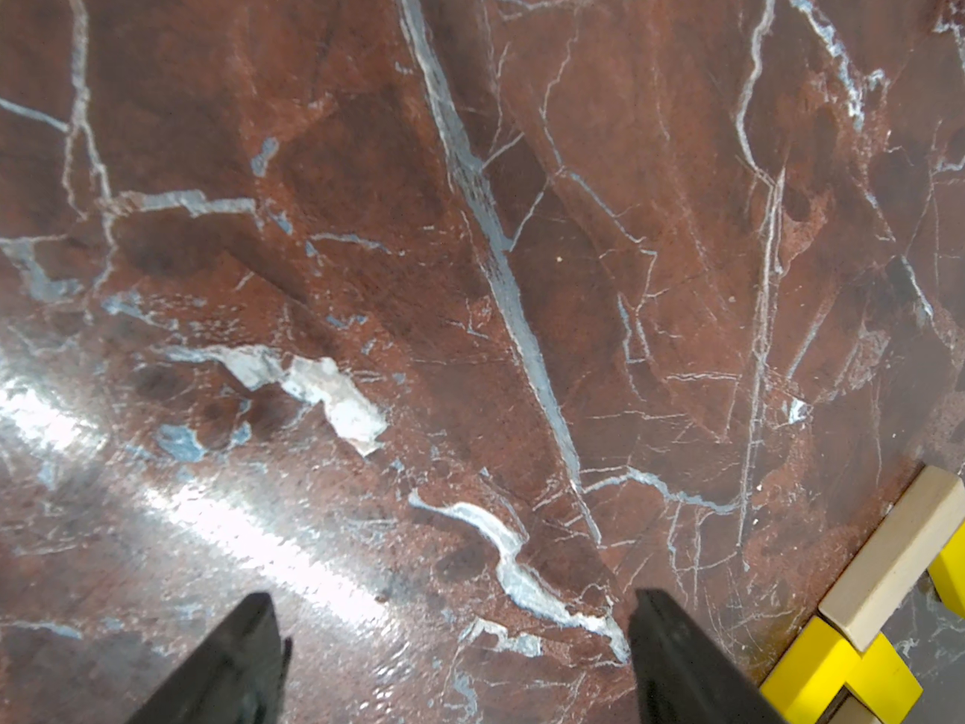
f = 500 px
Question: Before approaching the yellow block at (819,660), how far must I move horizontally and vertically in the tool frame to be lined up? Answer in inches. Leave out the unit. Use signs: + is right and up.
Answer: 6.8, -5.9

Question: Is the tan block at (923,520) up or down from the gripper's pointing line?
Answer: down

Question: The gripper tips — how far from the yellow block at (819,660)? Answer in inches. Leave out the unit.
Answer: 9.6

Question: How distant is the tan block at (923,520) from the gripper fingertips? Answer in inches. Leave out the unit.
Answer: 10.7

